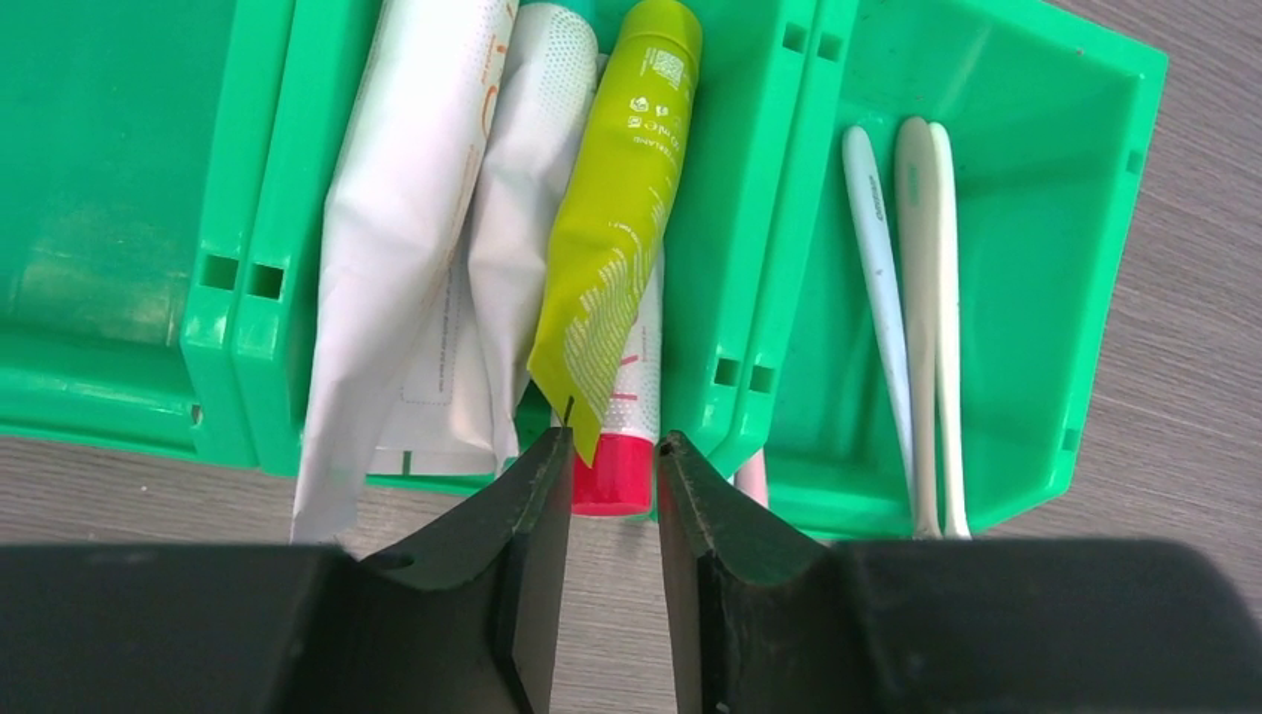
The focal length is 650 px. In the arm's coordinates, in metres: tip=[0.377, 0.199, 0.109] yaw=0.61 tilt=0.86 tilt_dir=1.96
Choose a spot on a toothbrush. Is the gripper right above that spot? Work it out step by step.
Toothbrush: pixel (921, 155)
Spot straight below the gripper: (598, 434)
Error right in the picture ~ 0.141 m
Error up in the picture ~ 0.095 m
Picture right, in the arm's axes = (cos(yaw), sin(yaw)) = (cos(0.61), sin(0.61)) = (0.820, 0.573)
Picture up, in the arm's axes = (-sin(yaw), cos(yaw)) = (-0.573, 0.820)
Move = error right * picture right + error up * picture up = 0.141 * (0.820, 0.573) + 0.095 * (-0.573, 0.820) = (0.061, 0.159) m
Target = tip + move = (0.377, 0.199) + (0.061, 0.159) = (0.438, 0.358) m
Distance to move = sqrt(0.061**2 + 0.159**2) = 0.170 m
Lined up (within 0.02 m)? 0.170 >= 0.02, so no
